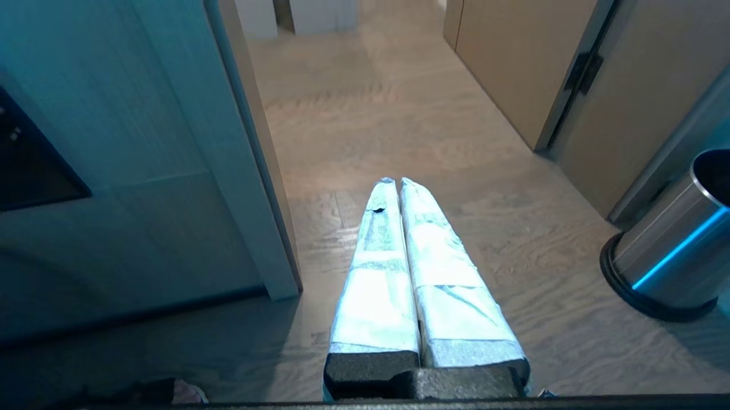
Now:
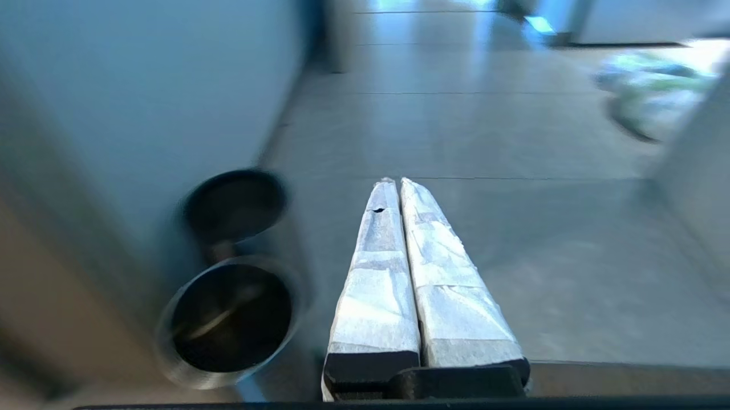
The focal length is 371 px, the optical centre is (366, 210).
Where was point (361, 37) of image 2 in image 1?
out of view
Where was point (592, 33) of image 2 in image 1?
out of view
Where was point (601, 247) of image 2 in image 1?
hidden
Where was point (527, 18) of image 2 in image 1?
out of view
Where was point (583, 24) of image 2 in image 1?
out of view
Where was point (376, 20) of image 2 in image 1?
out of view
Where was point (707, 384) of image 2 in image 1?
out of view
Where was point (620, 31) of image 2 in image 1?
out of view
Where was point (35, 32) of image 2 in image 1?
out of view
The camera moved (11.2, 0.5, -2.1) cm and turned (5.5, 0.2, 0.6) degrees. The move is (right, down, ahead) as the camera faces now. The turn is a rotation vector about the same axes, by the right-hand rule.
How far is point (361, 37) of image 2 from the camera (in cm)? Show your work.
Same point in image 1: out of view, so can't triangulate
Depth ~ 203.6 cm
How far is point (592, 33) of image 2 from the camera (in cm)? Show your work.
Same point in image 1: out of view, so can't triangulate
Depth ~ 194.5 cm
